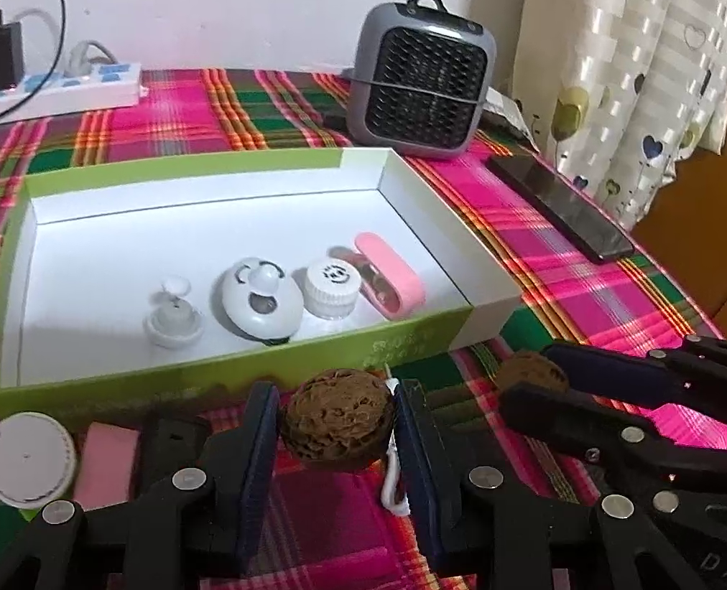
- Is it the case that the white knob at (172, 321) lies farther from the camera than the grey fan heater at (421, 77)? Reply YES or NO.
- NO
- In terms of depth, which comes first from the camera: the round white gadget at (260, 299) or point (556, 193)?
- the round white gadget at (260, 299)
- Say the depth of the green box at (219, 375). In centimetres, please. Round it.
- approximately 15 centimeters
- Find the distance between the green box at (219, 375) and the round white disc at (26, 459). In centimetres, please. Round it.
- approximately 8 centimeters
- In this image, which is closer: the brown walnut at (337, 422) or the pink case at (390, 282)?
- the brown walnut
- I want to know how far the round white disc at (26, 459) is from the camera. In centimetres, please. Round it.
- approximately 10 centimeters
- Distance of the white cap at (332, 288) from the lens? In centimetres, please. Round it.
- approximately 21 centimeters
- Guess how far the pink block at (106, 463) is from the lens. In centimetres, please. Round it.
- approximately 12 centimeters
